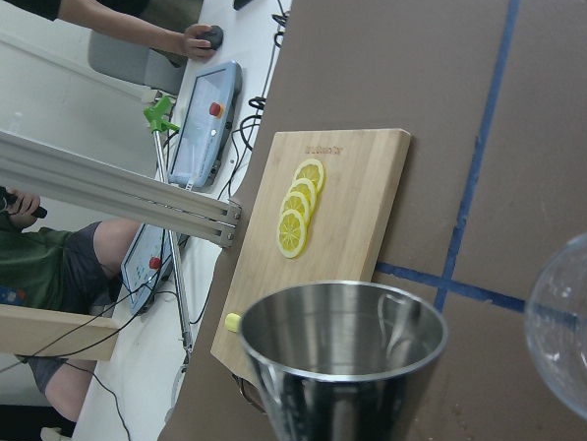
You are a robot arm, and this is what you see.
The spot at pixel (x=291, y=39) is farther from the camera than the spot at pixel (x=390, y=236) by 10 inches.
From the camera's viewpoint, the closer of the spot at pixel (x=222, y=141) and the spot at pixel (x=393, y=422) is the spot at pixel (x=393, y=422).
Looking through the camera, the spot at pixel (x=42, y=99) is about 88 inches away.
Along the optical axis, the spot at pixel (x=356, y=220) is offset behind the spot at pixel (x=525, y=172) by 5 inches.
